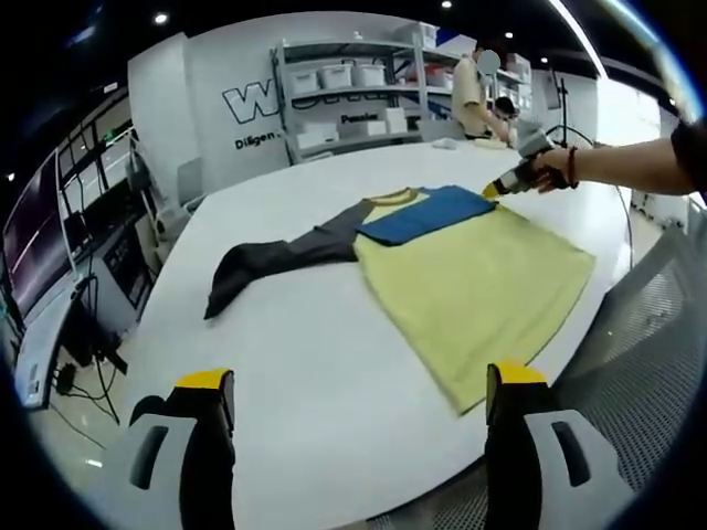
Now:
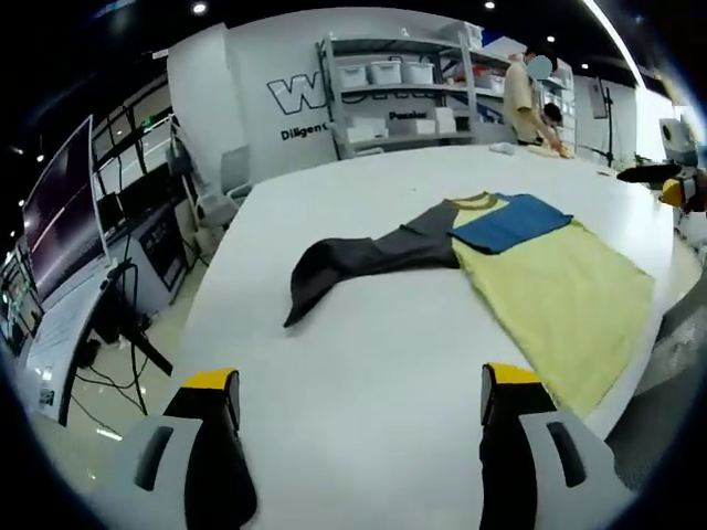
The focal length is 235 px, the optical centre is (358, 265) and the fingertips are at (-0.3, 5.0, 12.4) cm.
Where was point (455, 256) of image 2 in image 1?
[353, 251]
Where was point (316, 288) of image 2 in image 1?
[230, 287]
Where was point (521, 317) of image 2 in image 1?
[408, 303]
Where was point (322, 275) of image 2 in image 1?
[234, 276]
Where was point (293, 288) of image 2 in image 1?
[212, 288]
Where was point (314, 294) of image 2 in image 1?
[228, 291]
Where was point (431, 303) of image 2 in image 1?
[323, 293]
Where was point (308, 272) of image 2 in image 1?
[225, 274]
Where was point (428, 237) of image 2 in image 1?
[335, 236]
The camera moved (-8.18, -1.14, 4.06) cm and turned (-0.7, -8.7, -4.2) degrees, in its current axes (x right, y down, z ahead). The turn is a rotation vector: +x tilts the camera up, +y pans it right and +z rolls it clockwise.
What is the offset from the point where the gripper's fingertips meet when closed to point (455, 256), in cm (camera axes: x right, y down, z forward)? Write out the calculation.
Match in image 1: (353, 251)
Lens distortion: too large to triangulate
Depth by eye: about 29.4 cm
Right of the camera: about 12.9 cm
Down from the camera: about -1.1 cm
Offset = (right, down, depth) - fingertips = (12.9, -1.1, 29.4) - (-0.3, 5.0, 12.4) = (13.2, -6.1, 17.0) cm
Is that point where the fingertips would close? no
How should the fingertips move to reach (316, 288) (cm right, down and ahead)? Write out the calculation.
Match in image 1: (230, 287)
Lens distortion: too large to triangulate
Depth by eye: about 27.0 cm
Right of the camera: about -4.9 cm
Down from the camera: about 2.8 cm
Offset = (right, down, depth) - fingertips = (-4.9, 2.8, 27.0) - (-0.3, 5.0, 12.4) = (-4.6, -2.2, 14.6) cm
Is that point where the fingertips would close? no
